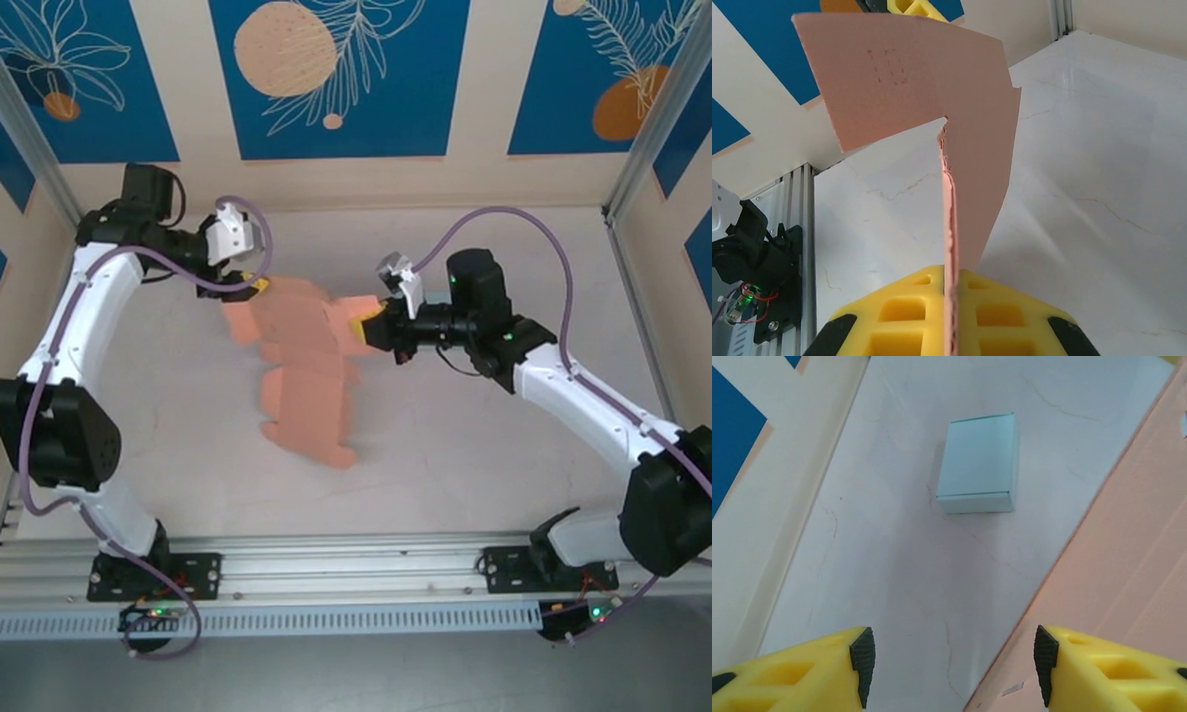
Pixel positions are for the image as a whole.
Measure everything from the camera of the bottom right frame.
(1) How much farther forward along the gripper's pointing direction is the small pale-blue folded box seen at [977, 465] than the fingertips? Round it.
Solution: 0.34 m forward.
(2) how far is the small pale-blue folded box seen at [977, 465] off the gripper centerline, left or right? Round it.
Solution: Probably 0.03 m to the right.
